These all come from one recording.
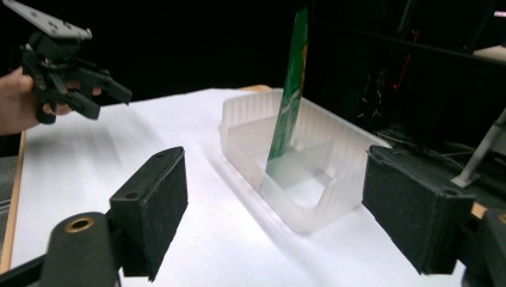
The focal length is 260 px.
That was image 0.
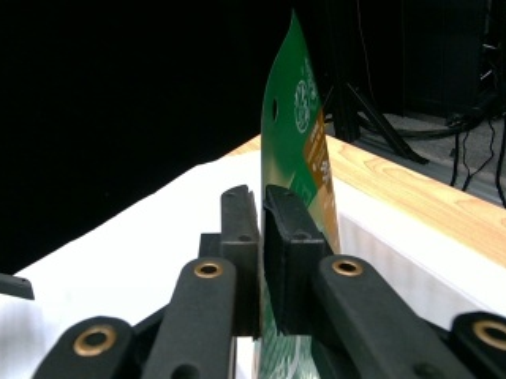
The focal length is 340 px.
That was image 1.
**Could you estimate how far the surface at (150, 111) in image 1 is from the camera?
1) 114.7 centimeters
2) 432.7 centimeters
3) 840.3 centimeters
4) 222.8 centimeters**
1

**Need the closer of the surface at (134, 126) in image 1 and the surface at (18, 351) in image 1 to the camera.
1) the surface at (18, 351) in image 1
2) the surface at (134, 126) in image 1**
1

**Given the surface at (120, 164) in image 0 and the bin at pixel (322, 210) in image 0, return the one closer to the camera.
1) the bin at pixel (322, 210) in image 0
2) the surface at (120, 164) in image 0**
1

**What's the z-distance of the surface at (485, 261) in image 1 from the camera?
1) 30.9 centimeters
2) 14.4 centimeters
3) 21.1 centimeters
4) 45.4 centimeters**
1

